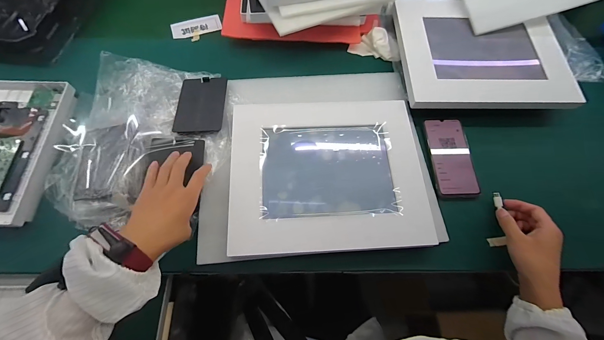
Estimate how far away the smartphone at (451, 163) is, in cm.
46.6
